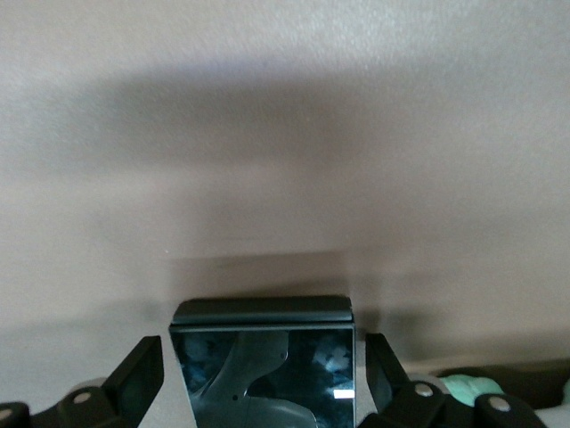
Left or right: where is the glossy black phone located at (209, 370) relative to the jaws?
Left, judging by the image.
